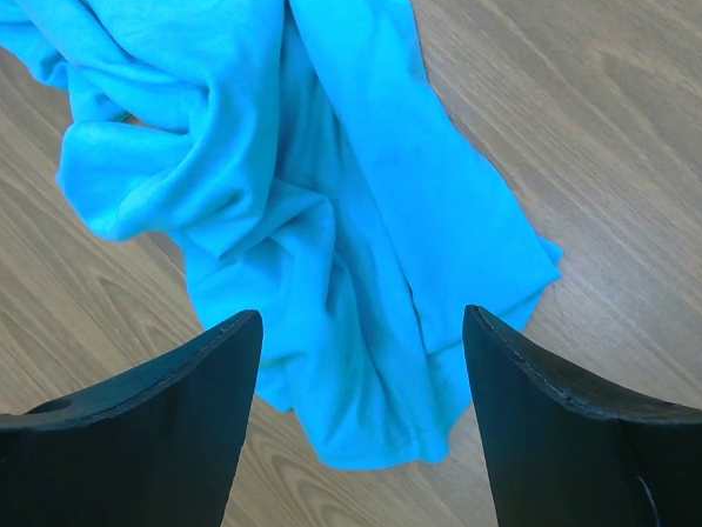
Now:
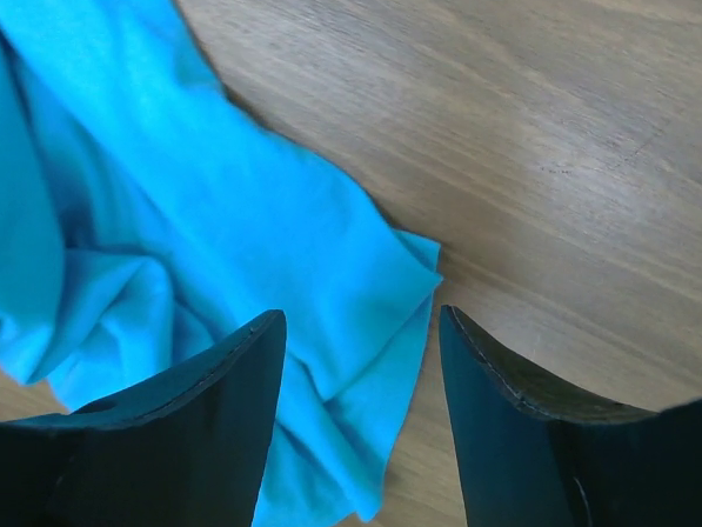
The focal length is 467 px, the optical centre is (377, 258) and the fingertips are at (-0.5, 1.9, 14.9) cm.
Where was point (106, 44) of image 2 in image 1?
[365, 30]
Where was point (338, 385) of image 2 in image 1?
[442, 343]
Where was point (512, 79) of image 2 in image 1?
[650, 147]
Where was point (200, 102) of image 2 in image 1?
[417, 93]
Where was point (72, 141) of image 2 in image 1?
[302, 91]
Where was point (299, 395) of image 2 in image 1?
[410, 343]
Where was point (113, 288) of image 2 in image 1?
[294, 211]
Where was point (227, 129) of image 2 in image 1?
[429, 119]
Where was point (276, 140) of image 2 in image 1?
[460, 139]
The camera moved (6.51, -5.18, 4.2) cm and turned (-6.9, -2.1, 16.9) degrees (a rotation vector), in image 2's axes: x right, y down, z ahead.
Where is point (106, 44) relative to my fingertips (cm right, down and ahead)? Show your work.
Same point in image 1: (365, 30)
Lens distortion: small
Corrected for the turn = (365, 30) rotated by (6.9, 2.1, -16.9) degrees = (303, -31)
Disparity in x = 303 - 106 = 197 px
Pixels from centre = 303 - 377 = -74 px
Depth = (focal length * move right - pixels from centre * move ahead) / disparity = (467 * 6.51 - (-74) * 4.2) / 197 = (3040.17 - (-310.8)) / 197 = 3350.97 / 197 = 17.0 cm
Right of the camera: about -10.0 cm
Down from the camera: about -7.9 cm
Offset = (right, down, depth) - fingertips = (-10.0, -7.9, 17.0) - (-0.5, 1.9, 14.9) = (-9.5, -9.8, 2.1) cm
Between the fingers? no
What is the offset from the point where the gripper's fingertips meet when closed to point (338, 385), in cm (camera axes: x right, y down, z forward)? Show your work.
Same point in image 1: (442, 343)
Lens distortion: small
Corrected for the turn = (442, 343) rotated by (6.9, 2.1, -16.9) degrees = (472, 262)
Disparity in x = 472 - 338 = 134 px
Pixels from centre = 472 - 377 = 95 px
Depth = (focal length * move right - pixels from centre * move ahead) / disparity = (467 * 6.51 - 95 * 4.2) / 134 = (3040.17 - 399) / 134 = 2641.17 / 134 = 19.7 cm
Right of the camera = (x - centre x) * depth / focal length = (338 - 377) * 19.7 / 467 = -1.6 cm
Down from the camera = (y - centre y) * depth / focal length = (385 - 258) * 19.7 / 467 = 5.4 cm
Offset = (right, down, depth) - fingertips = (-1.6, 5.4, 19.7) - (-0.5, 1.9, 14.9) = (-1.1, 3.5, 4.8) cm
Between the fingers? no
